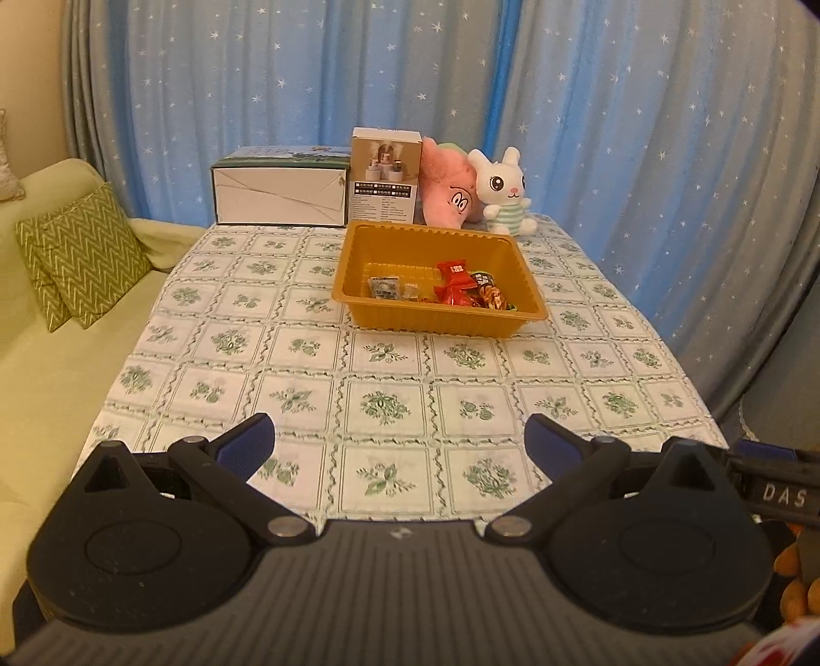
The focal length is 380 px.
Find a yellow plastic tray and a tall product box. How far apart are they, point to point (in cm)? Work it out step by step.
Yellow plastic tray: pixel (377, 248), depth ~ 62.0 cm
Tall product box: pixel (385, 158), depth ~ 68.1 cm
Difference across the image ~ 19.1 cm
Depth difference = 68.1 - 62.0 = 6.1 cm
Straight-line distance = sqrt(difference across the image**2 + depth difference**2) = sqrt(19.1**2 + 6.1**2) = 20.1 cm
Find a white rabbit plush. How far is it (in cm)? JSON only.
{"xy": [499, 183], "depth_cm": 69.9}
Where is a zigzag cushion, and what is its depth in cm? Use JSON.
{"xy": [89, 250], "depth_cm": 89.9}
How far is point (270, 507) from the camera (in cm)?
6.5
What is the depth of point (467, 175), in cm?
72.9
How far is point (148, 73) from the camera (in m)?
0.873
